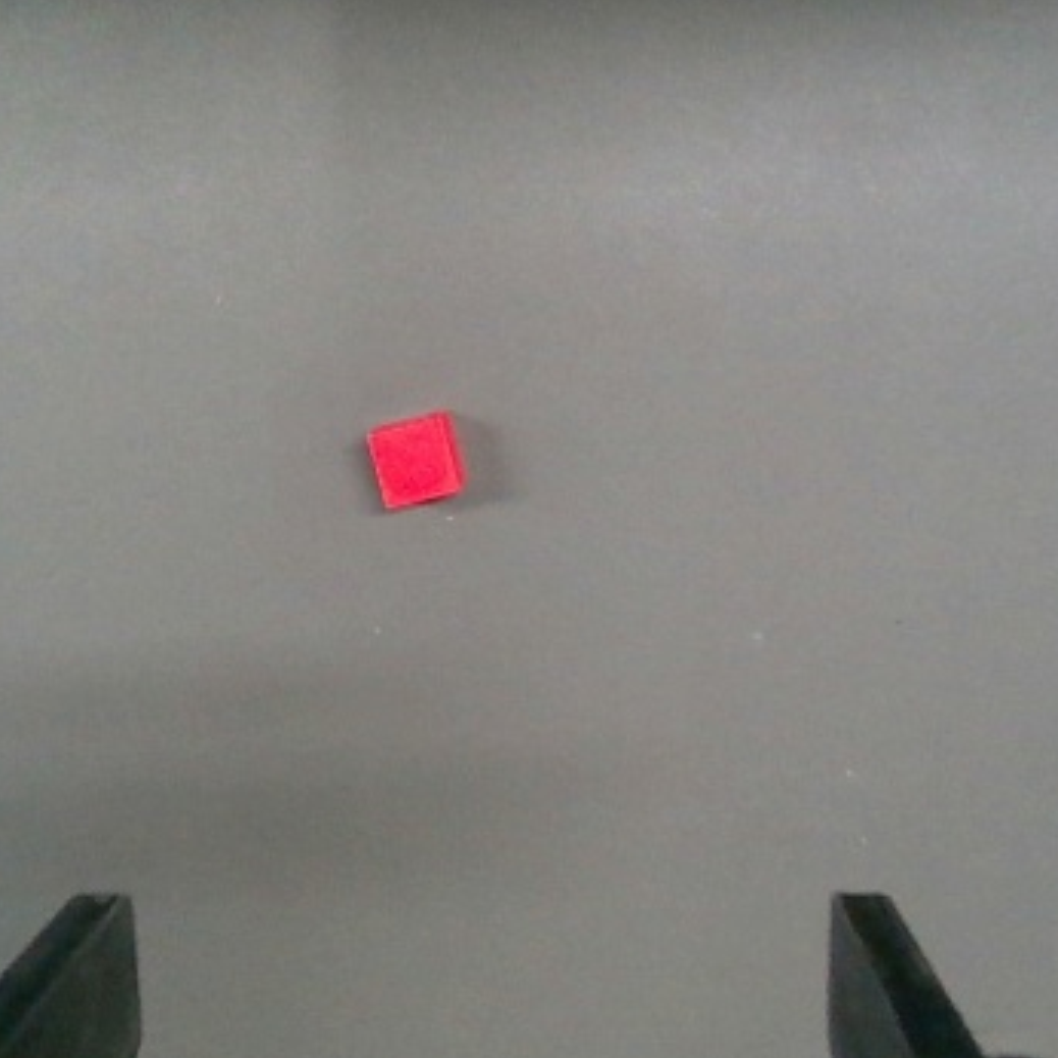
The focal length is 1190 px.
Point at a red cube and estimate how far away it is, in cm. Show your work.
Pixel: (417, 457)
Endpoints: (406, 419), (426, 499)
Size in pixels = sqrt((426 - 406)^2 + (499 - 419)^2) = 82 px
Physical size ≈ 3.9 cm
Distance = focal length * physical size / size in pixels = 1190 * 3.9 / 82 = 56.6 cm
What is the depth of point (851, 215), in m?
0.558
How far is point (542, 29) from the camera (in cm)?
54.7
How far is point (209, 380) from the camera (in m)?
0.574
